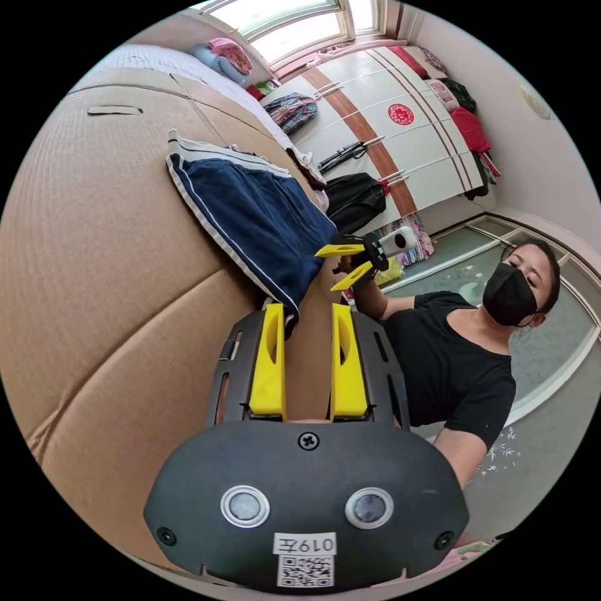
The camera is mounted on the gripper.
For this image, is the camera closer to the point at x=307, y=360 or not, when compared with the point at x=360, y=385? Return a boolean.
false
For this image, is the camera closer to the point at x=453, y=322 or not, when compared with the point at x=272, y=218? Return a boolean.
false
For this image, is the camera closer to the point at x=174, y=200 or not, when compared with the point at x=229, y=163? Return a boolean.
true
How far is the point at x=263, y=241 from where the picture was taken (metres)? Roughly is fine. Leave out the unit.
0.25
